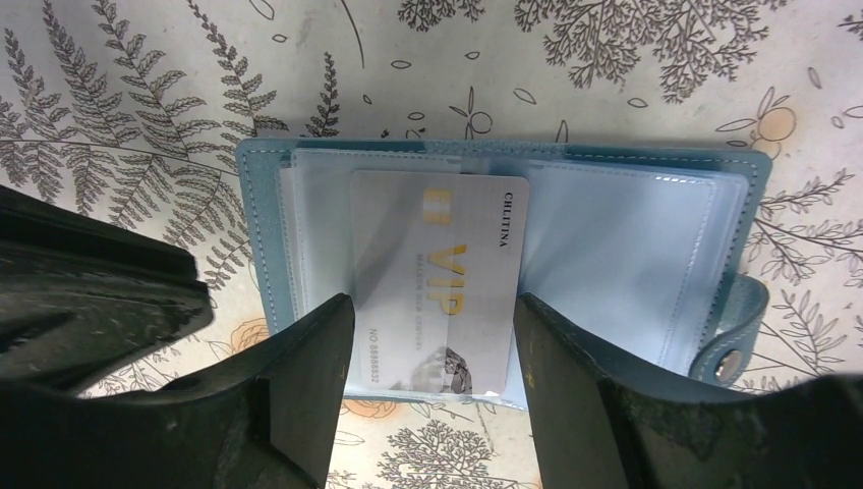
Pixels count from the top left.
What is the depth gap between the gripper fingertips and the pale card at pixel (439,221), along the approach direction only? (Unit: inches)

Around 0.5 in.

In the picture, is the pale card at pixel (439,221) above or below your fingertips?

Above.

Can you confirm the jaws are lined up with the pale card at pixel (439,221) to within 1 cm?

No.

